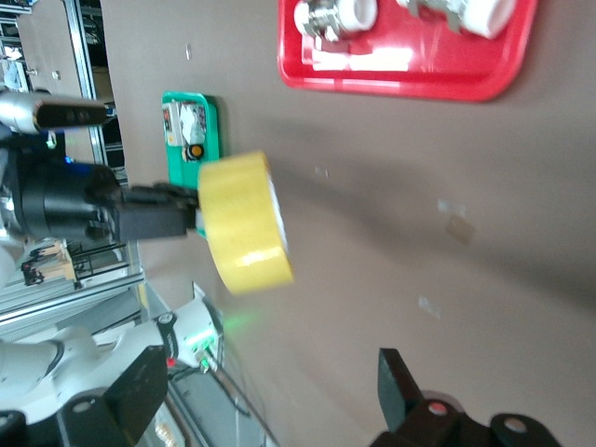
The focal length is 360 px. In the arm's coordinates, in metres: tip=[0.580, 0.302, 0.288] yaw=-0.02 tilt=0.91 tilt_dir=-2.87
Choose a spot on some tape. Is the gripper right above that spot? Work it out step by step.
Tape: pixel (245, 232)
Spot straight below the gripper: (524, 219)
Offset right in the picture: about -0.140 m
Offset up in the picture: about 0.002 m
Picture right, in the arm's axes = (cos(yaw), sin(yaw)) = (cos(-0.02), sin(-0.02)) = (1.000, -0.020)
Picture up, in the arm's axes = (-sin(yaw), cos(yaw)) = (0.020, 1.000)
Move = offset right * picture right + offset up * picture up = -0.140 * (1.000, -0.020) + 0.002 * (0.020, 1.000) = (-0.140, 0.005) m
Target = tip + move = (0.580, 0.302) + (-0.140, 0.005) = (0.440, 0.307) m
Distance to move = sqrt((-0.140)^2 + 0.005^2) = 0.140 m
Lined up (within 0.02 m)? 0.140 >= 0.02, so no
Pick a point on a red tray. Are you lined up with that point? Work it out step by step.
Red tray: pixel (411, 56)
Spot straight below the gripper: (524, 219)
Offset right in the picture: about -0.138 m
Offset up in the picture: about 0.150 m
Picture right, in the arm's axes = (cos(yaw), sin(yaw)) = (cos(-0.02), sin(-0.02)) = (1.000, -0.020)
Picture up, in the arm's axes = (-sin(yaw), cos(yaw)) = (0.020, 1.000)
Move = offset right * picture right + offset up * picture up = -0.138 * (1.000, -0.020) + 0.150 * (0.020, 1.000) = (-0.135, 0.153) m
Target = tip + move = (0.580, 0.302) + (-0.135, 0.153) = (0.445, 0.455) m
Distance to move = sqrt((-0.135)^2 + 0.153^2) = 0.204 m
Lined up (within 0.02 m)? 0.204 >= 0.02, so no
